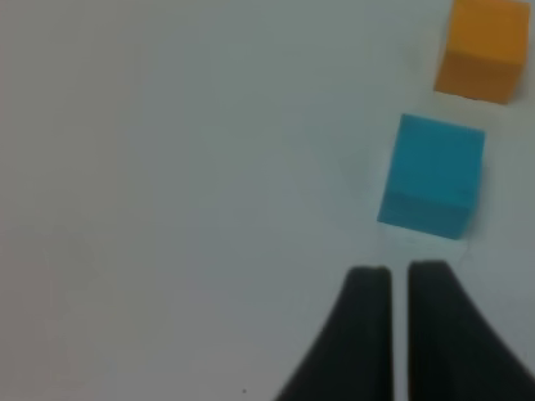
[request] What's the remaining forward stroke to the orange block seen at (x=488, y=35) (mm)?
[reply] ~274 millimeters
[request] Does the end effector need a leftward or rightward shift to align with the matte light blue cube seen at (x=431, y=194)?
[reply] Right
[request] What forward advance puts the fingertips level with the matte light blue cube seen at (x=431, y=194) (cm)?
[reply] ~20.4 centimeters
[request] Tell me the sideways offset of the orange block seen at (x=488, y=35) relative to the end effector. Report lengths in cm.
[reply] Right 6.0 centimeters
